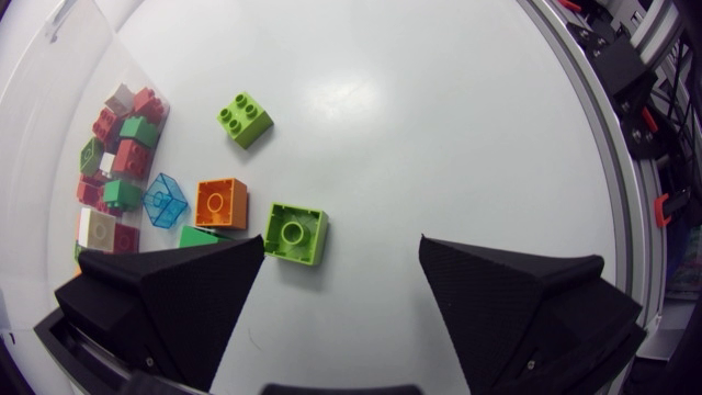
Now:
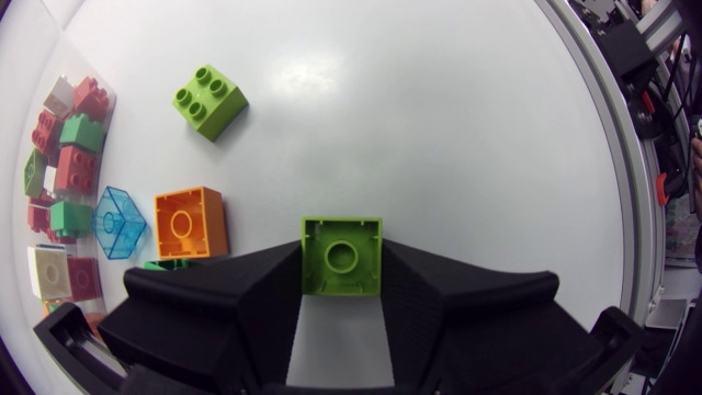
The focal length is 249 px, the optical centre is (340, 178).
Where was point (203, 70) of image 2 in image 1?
[241, 96]
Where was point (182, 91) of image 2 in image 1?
[225, 110]
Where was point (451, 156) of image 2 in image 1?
[423, 171]
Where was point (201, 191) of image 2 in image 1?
[232, 181]
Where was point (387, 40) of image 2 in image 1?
[384, 76]
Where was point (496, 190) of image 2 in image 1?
[462, 202]
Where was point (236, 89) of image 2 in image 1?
[264, 112]
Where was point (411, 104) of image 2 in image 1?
[395, 130]
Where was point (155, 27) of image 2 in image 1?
[203, 51]
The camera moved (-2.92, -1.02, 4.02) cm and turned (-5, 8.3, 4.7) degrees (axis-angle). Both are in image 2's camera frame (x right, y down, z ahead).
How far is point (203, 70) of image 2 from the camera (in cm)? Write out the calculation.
In image 1: (241, 96)
Lens distortion: too large to triangulate
Depth by eye ~ 11.5 cm
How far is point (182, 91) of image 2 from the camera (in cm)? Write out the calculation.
In image 1: (225, 110)
Lens distortion: too large to triangulate
Depth by eye ~ 11.2 cm
